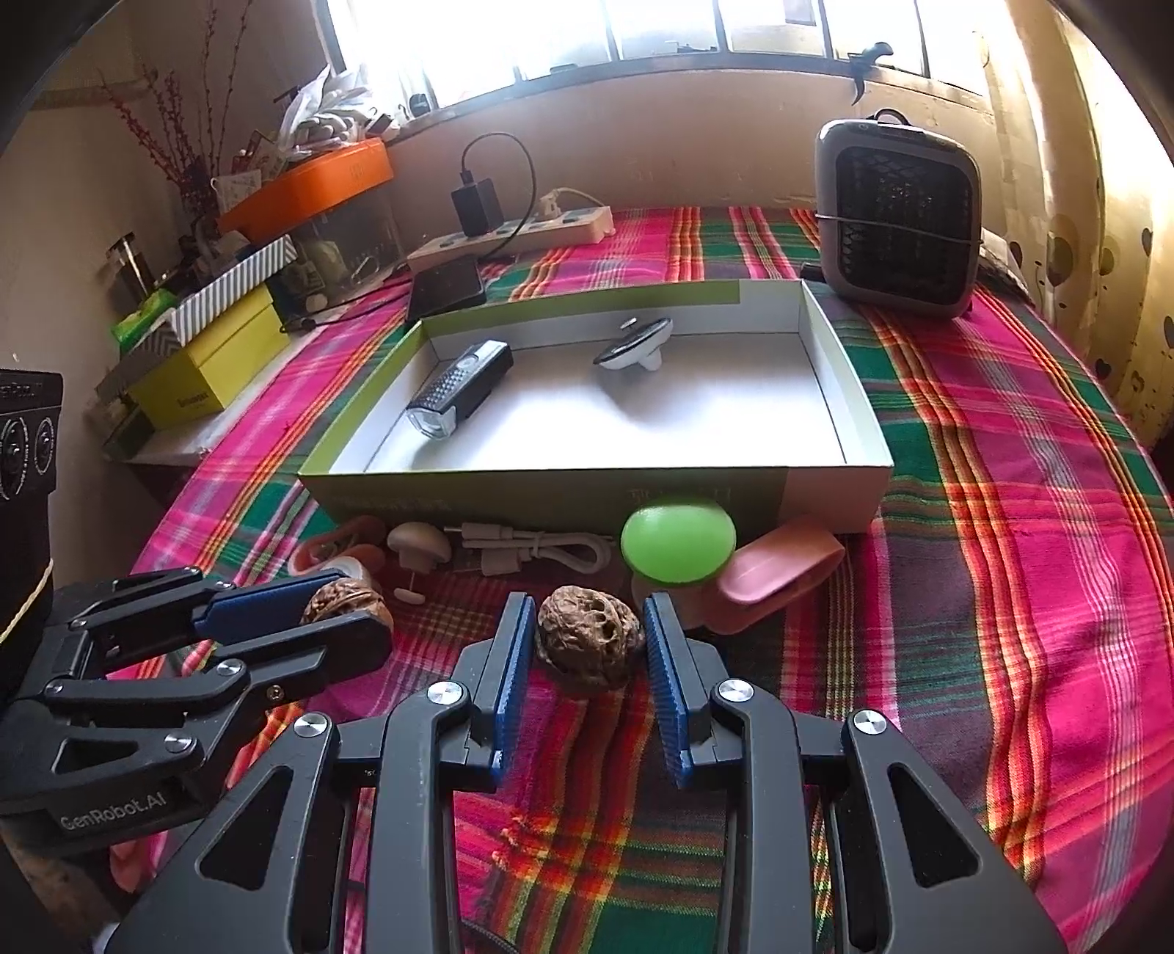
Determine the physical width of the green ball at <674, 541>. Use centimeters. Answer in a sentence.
The real-world width of the green ball at <674, 541> is close to 3.3 cm.
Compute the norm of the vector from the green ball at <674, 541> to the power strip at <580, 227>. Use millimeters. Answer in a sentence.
Between the green ball at <674, 541> and the power strip at <580, 227>, the distance is 410 mm.
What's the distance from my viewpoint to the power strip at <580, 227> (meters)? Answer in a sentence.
Along the camera's viewing axis, the power strip at <580, 227> is 0.415 m out.
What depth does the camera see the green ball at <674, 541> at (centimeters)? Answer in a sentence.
From the lens, the green ball at <674, 541> is about 12.8 cm away.
